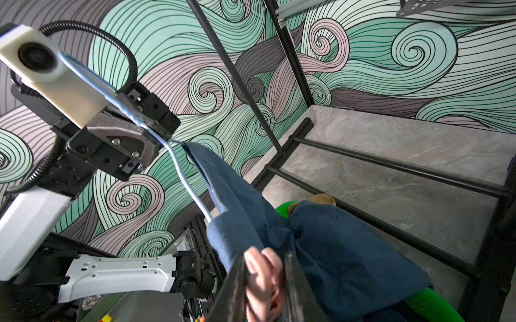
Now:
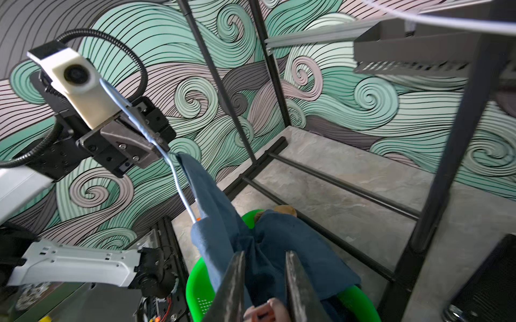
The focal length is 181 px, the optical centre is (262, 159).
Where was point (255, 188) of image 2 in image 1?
[284, 178]
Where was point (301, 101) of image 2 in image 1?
[324, 74]
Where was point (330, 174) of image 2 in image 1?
[369, 152]
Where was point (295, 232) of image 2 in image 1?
[339, 225]
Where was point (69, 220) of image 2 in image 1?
[111, 228]
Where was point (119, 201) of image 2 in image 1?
[153, 205]
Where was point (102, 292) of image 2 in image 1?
[149, 293]
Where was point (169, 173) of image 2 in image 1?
[195, 172]
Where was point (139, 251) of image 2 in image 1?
[174, 255]
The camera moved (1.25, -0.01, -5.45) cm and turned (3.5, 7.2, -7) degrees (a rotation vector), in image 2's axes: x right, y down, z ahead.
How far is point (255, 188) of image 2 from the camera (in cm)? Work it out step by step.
Match in image 1: (284, 178)
Lens distortion: small
Without the rotation = (284, 178) rotated by (-3.5, -7.2, 7) degrees = (258, 190)
Parallax in x = 258 − 255 = 3 px, too small to triangulate
Depth by eye ≈ 71.1 cm
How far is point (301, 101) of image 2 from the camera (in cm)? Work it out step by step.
Match in image 1: (324, 74)
Lens distortion: small, but non-square pixels can throw off triangulation
Depth by eye ≈ 85.1 cm
